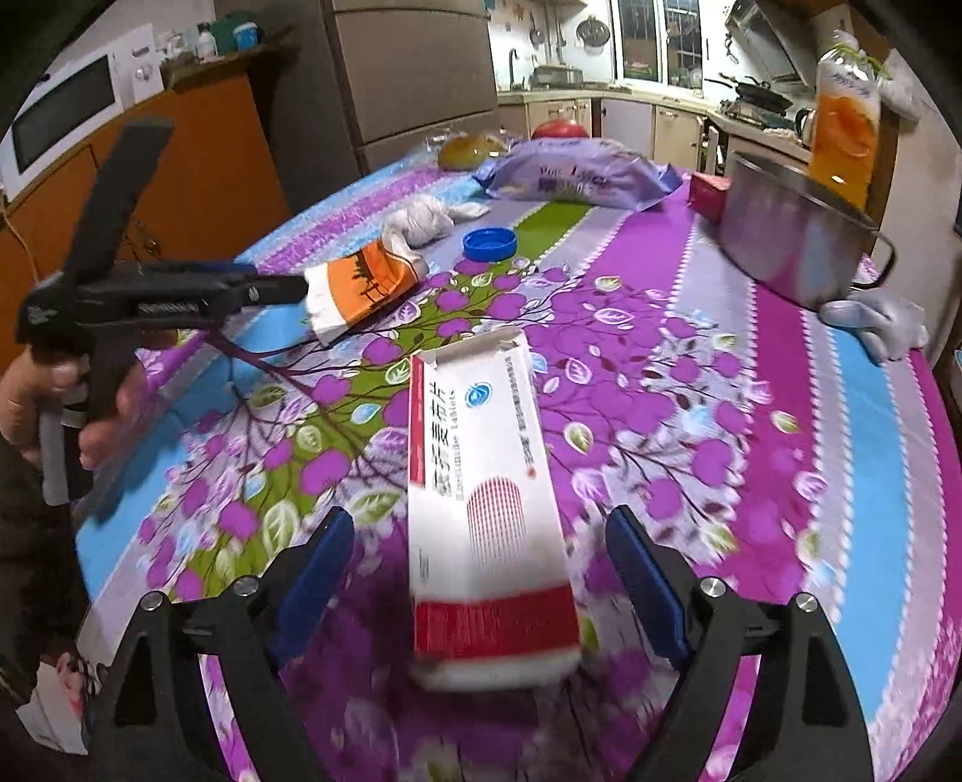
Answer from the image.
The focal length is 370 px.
Query: To get the blue cap at pixel [489, 245] to the carton at pixel [496, 617], which way does it have to go in the frame: down or up?
(a) down (b) up
Result: a
Query: For grasp planning: is the width of the carton at pixel [496, 617] less than 23 millimeters?
(a) No (b) Yes
Result: a
Query: How does the blue cap at pixel [489, 245] compare with the carton at pixel [496, 617] in distance from the camera? Select closer or farther.
(a) farther (b) closer
Result: a
